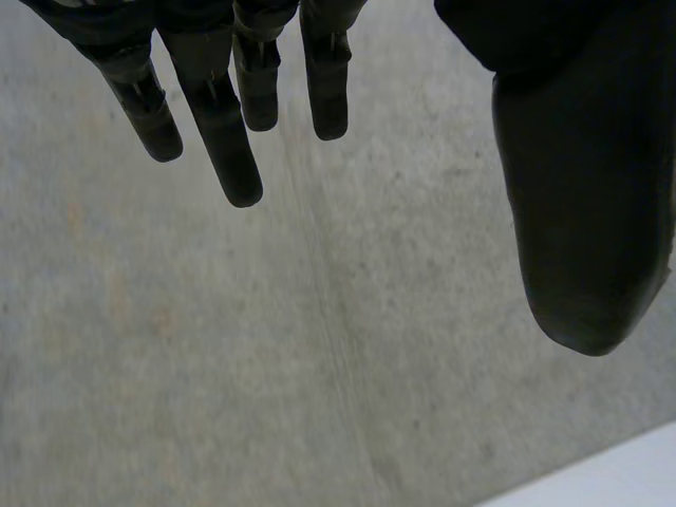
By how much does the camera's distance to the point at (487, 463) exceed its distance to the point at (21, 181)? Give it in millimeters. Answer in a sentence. The point at (487, 463) is farther by 91 mm.
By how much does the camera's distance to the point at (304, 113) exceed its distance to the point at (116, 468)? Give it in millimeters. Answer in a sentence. The point at (304, 113) is farther by 178 mm.
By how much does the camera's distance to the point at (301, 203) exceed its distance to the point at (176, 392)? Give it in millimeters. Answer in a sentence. The point at (301, 203) is farther by 107 mm.
